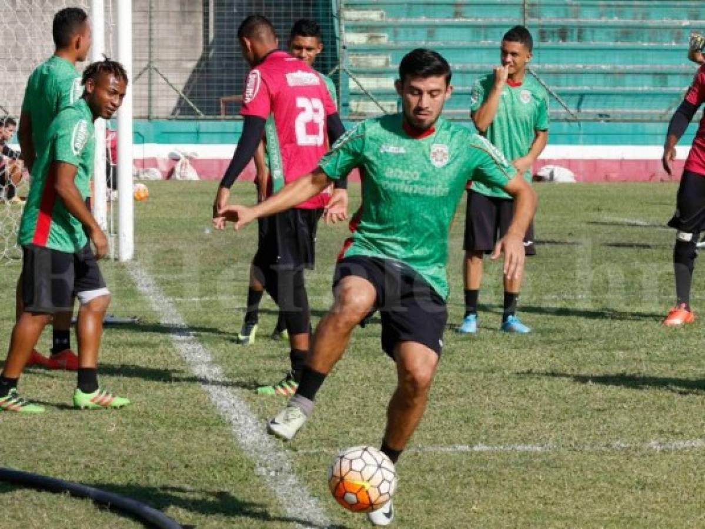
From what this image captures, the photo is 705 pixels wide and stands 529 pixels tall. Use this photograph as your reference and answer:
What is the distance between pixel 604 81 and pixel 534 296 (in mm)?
36183

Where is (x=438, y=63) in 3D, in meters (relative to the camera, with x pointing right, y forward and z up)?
(0.34, 10.63, 0.79)

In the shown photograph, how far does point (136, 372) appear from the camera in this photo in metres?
16.3

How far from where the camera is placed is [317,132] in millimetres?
15680

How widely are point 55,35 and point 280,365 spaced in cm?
247

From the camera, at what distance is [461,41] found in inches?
2333

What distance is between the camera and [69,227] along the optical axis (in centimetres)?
1434

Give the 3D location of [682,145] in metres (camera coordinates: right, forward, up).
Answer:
(6.71, 55.22, 2.42)

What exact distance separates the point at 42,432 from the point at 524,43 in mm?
7183

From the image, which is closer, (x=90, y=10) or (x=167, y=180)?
(x=90, y=10)

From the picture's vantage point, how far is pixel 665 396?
1501cm

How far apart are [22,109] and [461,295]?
7210 millimetres

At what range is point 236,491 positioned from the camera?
11008 mm

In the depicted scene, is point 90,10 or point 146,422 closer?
point 146,422

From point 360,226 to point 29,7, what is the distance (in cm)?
3389

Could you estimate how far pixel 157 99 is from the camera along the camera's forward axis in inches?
2179

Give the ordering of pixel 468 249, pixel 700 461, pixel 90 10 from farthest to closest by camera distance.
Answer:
pixel 90 10, pixel 468 249, pixel 700 461

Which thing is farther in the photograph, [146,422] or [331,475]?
[146,422]

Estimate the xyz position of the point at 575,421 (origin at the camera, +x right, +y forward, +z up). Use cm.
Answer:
(113, 1373, -79)

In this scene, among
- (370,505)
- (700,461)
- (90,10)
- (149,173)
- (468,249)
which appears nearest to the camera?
(370,505)

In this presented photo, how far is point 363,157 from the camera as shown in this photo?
10.8 meters

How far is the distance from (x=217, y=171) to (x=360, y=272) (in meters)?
42.2

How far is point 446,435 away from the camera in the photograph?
1309 centimetres
